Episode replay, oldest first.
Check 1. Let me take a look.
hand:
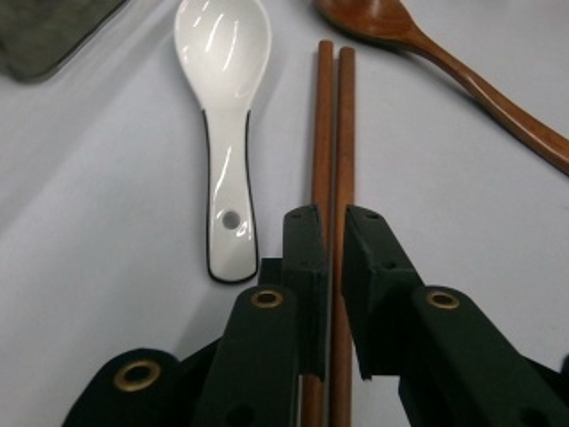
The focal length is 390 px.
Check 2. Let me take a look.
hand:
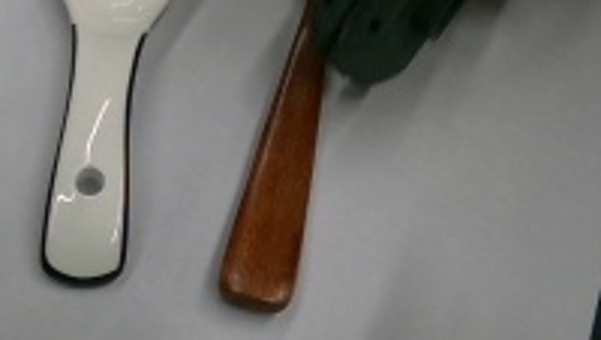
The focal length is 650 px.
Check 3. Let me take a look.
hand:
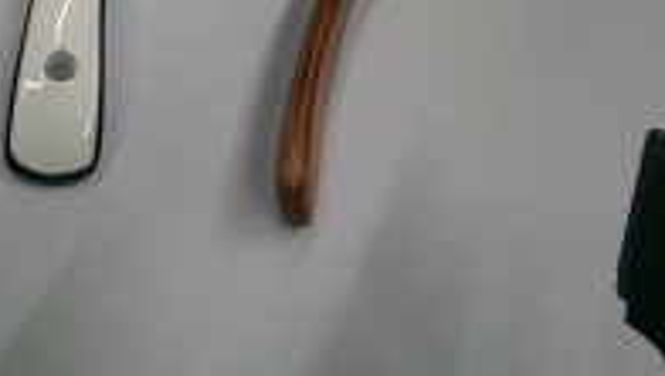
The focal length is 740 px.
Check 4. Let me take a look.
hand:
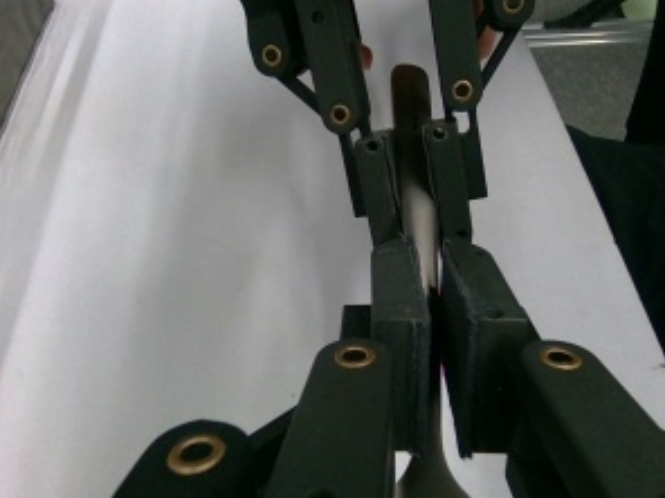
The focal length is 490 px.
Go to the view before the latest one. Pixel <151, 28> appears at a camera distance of 0.154 meters.
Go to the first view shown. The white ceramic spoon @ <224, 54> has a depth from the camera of 0.166 meters.
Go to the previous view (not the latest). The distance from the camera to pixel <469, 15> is 0.183 meters.
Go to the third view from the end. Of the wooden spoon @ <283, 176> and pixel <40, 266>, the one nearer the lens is pixel <40, 266>.
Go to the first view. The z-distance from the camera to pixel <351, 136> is 0.161 meters.
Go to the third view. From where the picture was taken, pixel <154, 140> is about 0.140 meters away.
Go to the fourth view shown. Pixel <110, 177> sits 0.221 meters from the camera.
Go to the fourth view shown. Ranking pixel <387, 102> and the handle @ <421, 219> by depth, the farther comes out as pixel <387, 102>.
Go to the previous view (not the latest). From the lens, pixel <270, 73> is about 0.157 meters away.
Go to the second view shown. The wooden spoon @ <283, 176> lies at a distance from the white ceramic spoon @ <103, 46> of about 0.054 meters.
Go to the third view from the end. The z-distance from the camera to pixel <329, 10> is 0.164 meters.
